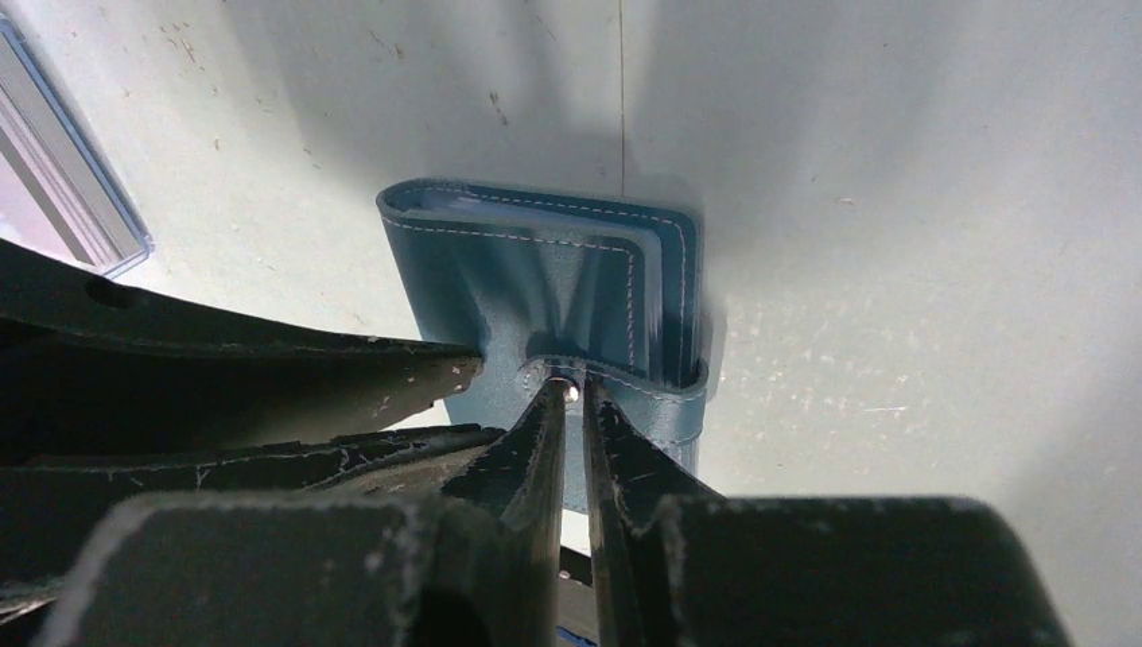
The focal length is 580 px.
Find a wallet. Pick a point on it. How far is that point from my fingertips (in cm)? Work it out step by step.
Where the fingertips would meet: at (573, 393), depth ≈ 14.9 cm
Wallet: at (552, 279), depth ≈ 13.1 cm
Forward = object depth - fingertip depth = 13.1 - 14.9 = -1.8 cm
Right of the fingertips ≈ -0.5 cm
Down from the fingertips ≈ -2.8 cm
Total distance = √(forward² + right² + down²) = √((-1.8)² + (-0.5)² + (-2.8)²) = 3.4 cm
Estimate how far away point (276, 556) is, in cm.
3.2
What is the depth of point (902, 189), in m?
0.103
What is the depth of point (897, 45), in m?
0.091
